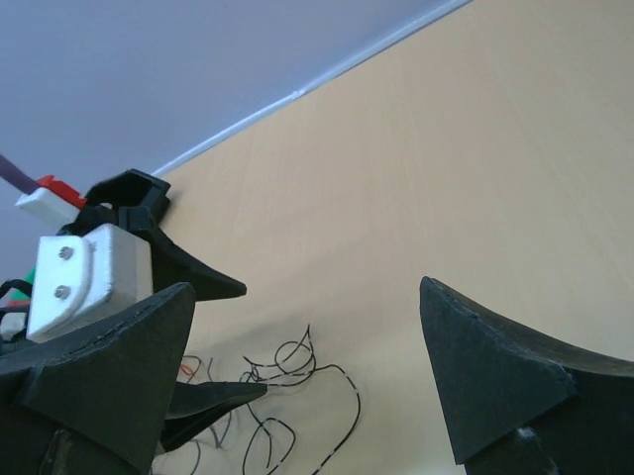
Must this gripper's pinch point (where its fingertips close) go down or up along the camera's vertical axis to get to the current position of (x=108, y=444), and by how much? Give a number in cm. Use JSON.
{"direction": "down", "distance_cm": 2.8}

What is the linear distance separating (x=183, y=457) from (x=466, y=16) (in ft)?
1.968

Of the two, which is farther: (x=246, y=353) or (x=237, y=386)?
(x=246, y=353)

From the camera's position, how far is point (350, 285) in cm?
35.2

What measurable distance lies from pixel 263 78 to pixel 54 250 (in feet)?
1.846

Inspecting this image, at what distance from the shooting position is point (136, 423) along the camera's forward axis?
0.336 feet

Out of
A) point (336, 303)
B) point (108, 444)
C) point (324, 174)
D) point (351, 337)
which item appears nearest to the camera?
point (108, 444)

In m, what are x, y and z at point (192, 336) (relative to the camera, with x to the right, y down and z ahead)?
(-0.139, 0.107, 0.431)

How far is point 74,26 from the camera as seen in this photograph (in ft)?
1.969

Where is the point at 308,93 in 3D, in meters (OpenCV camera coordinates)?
(-0.017, -0.239, 0.635)

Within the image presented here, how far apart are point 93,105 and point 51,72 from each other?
0.077 m

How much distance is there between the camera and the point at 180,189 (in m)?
0.688

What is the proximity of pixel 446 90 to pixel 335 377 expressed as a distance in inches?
13.12

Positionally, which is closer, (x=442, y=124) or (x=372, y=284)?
(x=372, y=284)

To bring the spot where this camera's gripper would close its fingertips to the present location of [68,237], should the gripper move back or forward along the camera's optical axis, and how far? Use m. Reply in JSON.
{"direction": "forward", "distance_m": 0.025}

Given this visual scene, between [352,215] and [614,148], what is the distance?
223mm

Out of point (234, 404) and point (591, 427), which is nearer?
point (591, 427)

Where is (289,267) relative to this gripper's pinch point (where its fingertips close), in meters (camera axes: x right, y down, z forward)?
(-0.025, 0.009, 0.262)

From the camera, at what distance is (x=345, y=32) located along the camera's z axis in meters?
0.597

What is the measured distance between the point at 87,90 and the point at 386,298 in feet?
2.193

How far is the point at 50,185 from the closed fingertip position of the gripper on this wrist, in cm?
12.4

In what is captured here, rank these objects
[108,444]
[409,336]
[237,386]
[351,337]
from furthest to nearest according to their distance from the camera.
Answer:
[351,337], [409,336], [237,386], [108,444]

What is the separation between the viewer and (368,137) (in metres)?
0.469

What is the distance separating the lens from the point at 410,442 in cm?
24.9

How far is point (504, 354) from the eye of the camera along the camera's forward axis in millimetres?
82

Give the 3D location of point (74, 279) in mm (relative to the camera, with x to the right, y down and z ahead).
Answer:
(-100, 16, 159)

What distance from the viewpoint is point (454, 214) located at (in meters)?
0.334
